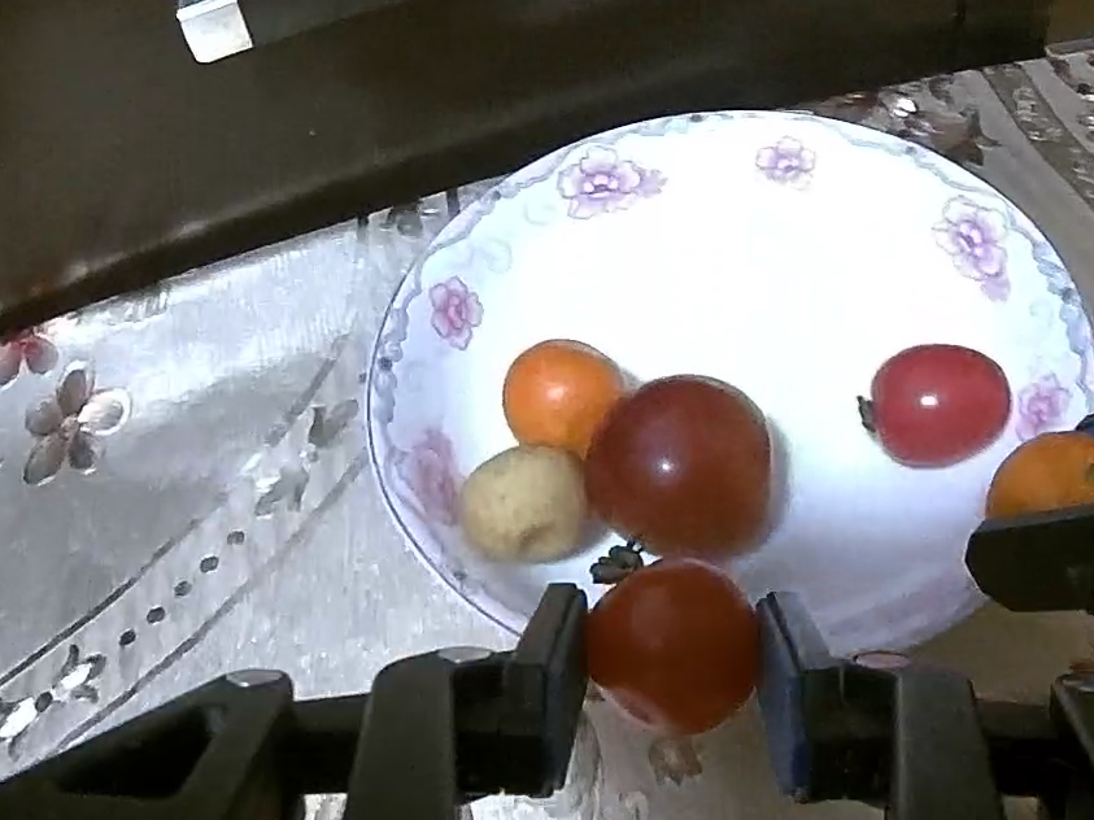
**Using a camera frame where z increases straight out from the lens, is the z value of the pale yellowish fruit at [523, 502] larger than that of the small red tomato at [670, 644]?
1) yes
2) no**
1

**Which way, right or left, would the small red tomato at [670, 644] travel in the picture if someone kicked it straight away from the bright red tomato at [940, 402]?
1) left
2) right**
1

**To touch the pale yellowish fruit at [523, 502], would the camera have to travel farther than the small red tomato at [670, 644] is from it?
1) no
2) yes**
2

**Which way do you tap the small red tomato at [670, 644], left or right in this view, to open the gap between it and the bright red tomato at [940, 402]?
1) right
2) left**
2

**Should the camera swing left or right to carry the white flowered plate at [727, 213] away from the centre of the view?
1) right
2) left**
2

